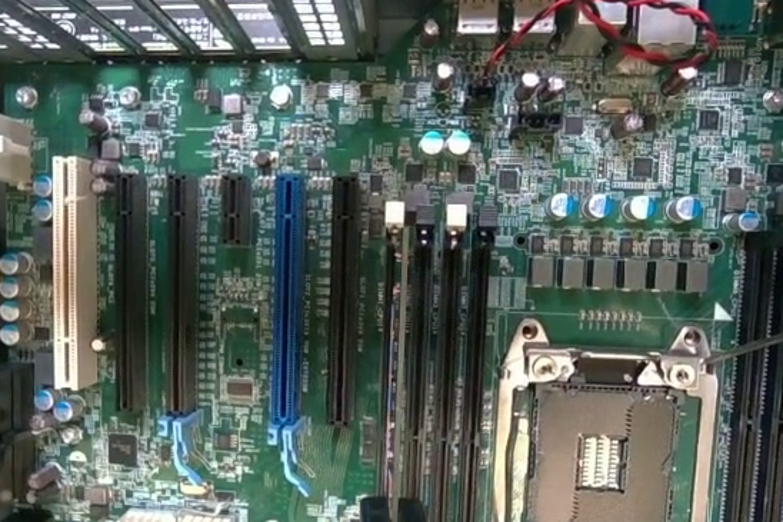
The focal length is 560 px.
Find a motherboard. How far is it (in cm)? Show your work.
Position in the image: (306, 288)
Edges: (4, 319), (742, 301)
Size in pixels = sqrt((742 - 4)^2 + (319 - 301)^2) = 738 px
True size: about 27.3 cm
Depth = focal length * true size / size in pixels = 560 * 27.3 / 738 = 20.7 cm
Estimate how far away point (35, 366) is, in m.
0.22
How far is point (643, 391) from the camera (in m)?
0.20
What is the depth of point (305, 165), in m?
0.21
